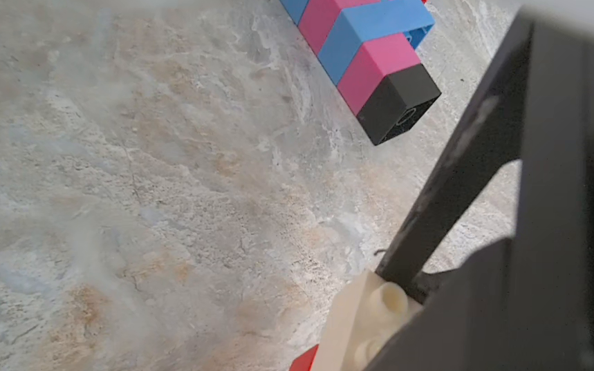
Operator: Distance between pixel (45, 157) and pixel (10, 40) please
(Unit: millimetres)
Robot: I'd say 49 mm.
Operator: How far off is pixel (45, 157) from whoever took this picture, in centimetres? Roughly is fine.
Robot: Pixel (45, 157) sits about 19 cm away.
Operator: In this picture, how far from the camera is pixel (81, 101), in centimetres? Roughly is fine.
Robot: Its depth is about 20 cm.
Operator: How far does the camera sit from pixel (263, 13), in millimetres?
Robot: Approximately 267 mm.
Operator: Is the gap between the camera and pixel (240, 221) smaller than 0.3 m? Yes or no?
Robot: yes
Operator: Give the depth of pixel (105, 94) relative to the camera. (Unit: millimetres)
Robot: Close to 209 mm.
